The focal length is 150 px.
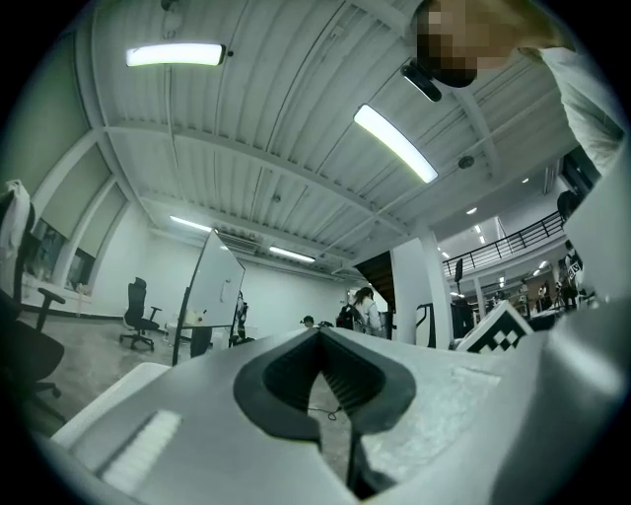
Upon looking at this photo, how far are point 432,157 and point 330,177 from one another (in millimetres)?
1376

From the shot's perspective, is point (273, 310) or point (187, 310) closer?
point (187, 310)

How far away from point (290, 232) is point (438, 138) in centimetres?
306.0

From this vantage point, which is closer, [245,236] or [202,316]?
[202,316]

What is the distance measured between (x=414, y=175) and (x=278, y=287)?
4.093m

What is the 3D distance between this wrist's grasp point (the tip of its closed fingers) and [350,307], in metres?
1.593

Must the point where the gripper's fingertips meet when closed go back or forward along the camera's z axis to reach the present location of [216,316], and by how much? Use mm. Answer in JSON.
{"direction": "forward", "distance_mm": 1211}

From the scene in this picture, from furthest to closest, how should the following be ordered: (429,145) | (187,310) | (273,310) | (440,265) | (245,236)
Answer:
1. (273,310)
2. (245,236)
3. (440,265)
4. (429,145)
5. (187,310)

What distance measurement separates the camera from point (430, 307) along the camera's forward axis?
2240mm

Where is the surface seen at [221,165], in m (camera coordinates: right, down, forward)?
(-1.404, -1.285, 1.767)

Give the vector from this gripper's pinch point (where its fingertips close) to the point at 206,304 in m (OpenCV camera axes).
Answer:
(-1.017, 0.414, 1.023)

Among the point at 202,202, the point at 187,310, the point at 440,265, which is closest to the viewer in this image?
the point at 187,310

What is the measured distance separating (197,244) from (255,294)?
2057 mm

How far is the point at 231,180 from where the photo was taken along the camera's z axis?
2.022 meters

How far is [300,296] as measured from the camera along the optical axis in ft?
14.491

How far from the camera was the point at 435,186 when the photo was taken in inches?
70.05

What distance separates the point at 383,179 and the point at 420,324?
8.634ft

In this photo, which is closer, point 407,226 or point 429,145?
point 429,145

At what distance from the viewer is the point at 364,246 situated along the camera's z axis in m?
3.636

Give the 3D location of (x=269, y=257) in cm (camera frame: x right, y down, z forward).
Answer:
(-139.5, 14.3, 421.5)

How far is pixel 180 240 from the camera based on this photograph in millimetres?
3051

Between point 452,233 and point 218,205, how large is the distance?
182.97 inches

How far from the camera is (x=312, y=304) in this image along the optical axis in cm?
450.7

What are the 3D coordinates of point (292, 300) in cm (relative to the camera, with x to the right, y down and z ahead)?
(-74.7, 140.4, 426.2)

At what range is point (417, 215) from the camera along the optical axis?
2.422 m

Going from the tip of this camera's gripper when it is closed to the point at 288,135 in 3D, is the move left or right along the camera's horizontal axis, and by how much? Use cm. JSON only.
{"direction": "left", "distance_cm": 34.3}

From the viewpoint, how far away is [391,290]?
4161mm
